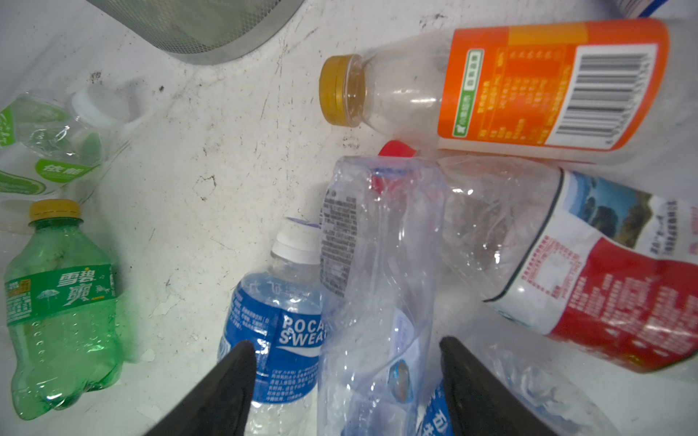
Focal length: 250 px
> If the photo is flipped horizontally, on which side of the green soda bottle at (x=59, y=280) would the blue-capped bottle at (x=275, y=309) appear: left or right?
left
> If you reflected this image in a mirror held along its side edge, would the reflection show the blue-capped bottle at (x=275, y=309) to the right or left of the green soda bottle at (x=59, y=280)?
left
